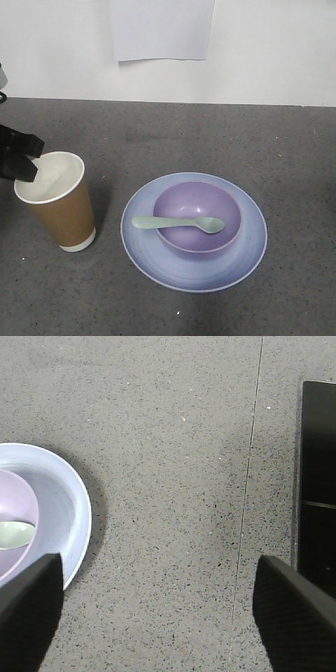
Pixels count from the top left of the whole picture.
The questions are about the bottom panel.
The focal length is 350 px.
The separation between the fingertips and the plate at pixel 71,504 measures 0.299 metres.
